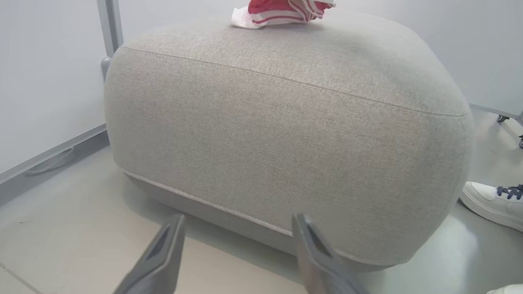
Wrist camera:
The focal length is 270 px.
Question: For the seat seen at (275,114), is its width over 9 in?
Answer: Yep

Question: How long would the seat seen at (275,114) be if I held it up to a ruler, in inches?
Answer: 20.9 in

Question: Need depth of the seat seen at (275,114) from the camera. I need it in inches.
Answer: 13.1 in

